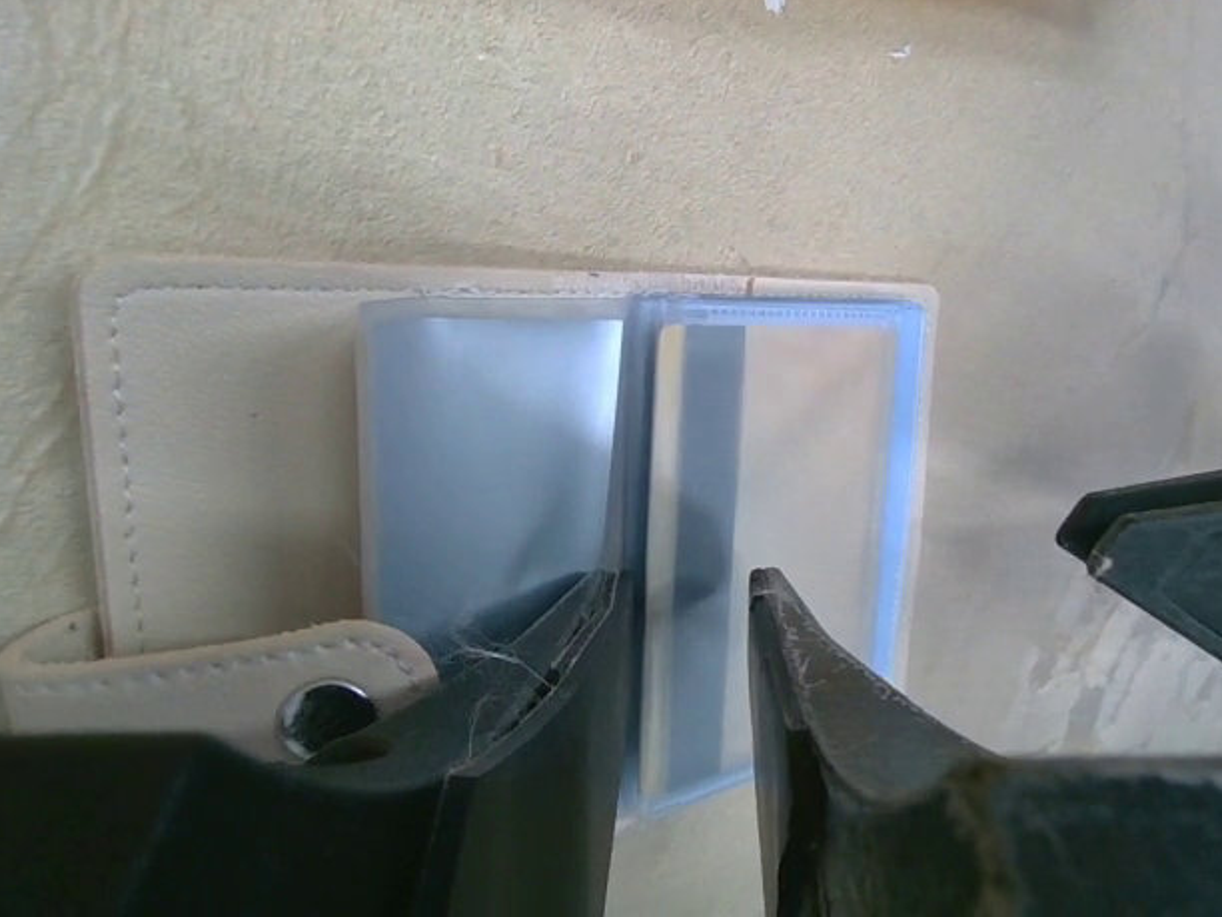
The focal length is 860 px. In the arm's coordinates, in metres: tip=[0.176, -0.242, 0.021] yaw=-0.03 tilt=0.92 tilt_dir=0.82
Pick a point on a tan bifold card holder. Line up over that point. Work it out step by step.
Tan bifold card holder: pixel (156, 646)
Where the gripper would land: (654, 577)
Offset right in the image: about -0.076 m
Offset up in the image: about 0.008 m, after correcting for the viewing angle (in raw pixels, the point is below the landing spot)
Image right, in the arm's axes = (cos(yaw), sin(yaw)) = (cos(-0.03), sin(-0.03)) = (1.000, -0.030)
Image up, in the arm's axes = (-sin(yaw), cos(yaw)) = (0.030, 1.000)
Move = offset right * image right + offset up * image up = -0.076 * (1.000, -0.030) + 0.008 * (0.030, 1.000) = (-0.076, 0.010) m
Target = tip + move = (0.176, -0.242) + (-0.076, 0.010) = (0.100, -0.232) m
Distance to move = sqrt((-0.076)^2 + 0.010^2) = 0.077 m
Already lined up (within 0.02 m)? 0.077 >= 0.02, so no
